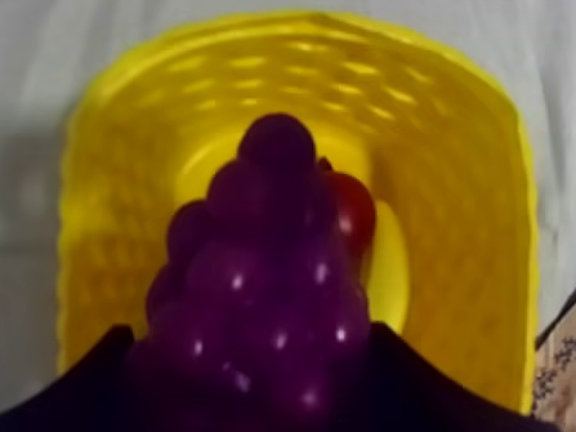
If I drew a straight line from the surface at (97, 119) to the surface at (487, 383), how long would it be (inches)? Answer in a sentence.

The straight-line distance between the surface at (97, 119) and the surface at (487, 383) is 8.0 inches.

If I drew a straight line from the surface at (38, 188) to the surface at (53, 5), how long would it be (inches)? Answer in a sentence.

The straight-line distance between the surface at (38, 188) and the surface at (53, 5) is 4.9 inches.

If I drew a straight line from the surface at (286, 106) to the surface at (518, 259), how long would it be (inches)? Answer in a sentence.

The straight-line distance between the surface at (286, 106) and the surface at (518, 259) is 5.7 inches.

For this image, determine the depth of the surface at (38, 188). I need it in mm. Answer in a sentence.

The distance between the lens and the surface at (38, 188) is 271 millimeters.

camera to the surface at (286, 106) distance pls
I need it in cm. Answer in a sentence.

Relative to the camera, the surface at (286, 106) sits at a depth of 26.5 centimeters.

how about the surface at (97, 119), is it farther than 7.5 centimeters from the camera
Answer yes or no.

Yes

